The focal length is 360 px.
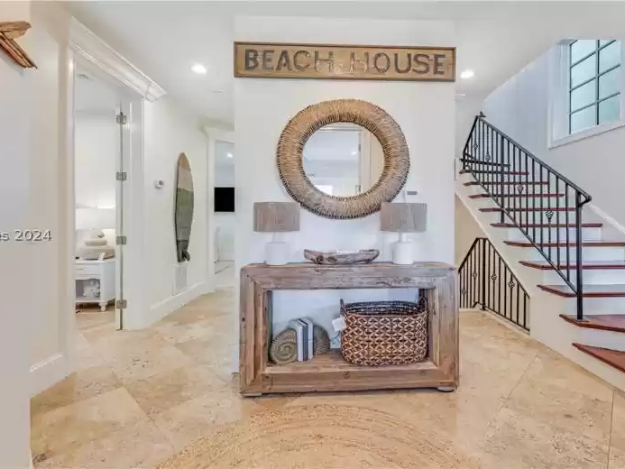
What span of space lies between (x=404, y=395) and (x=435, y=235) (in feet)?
3.64

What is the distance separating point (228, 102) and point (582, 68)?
4.34 metres

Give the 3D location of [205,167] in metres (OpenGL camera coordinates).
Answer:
(-1.56, 0.99, -5.41)

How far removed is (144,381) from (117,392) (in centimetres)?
18

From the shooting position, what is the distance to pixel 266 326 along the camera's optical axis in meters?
2.30

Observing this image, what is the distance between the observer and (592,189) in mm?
3773

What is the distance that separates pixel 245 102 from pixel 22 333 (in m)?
1.86

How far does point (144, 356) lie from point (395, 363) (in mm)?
2035

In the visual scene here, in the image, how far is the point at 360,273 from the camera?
7.29 feet

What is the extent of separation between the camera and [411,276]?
222 centimetres

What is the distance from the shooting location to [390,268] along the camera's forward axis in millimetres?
2235

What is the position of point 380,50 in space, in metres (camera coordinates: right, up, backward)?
(0.49, 1.31, -2.54)

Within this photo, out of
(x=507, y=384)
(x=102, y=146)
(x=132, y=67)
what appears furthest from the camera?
(x=102, y=146)

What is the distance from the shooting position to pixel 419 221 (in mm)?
2332

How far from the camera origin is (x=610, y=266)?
118 inches

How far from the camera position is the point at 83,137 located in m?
5.12

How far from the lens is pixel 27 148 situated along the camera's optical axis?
4.48 feet

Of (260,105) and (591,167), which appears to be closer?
(260,105)

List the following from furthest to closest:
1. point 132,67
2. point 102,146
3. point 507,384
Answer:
point 102,146 → point 132,67 → point 507,384

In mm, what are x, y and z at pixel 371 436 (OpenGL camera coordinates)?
(301, -1022, -1807)

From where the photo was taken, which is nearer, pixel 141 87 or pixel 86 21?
pixel 86 21

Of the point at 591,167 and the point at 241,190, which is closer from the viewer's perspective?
the point at 241,190

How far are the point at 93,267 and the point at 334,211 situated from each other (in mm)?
3407
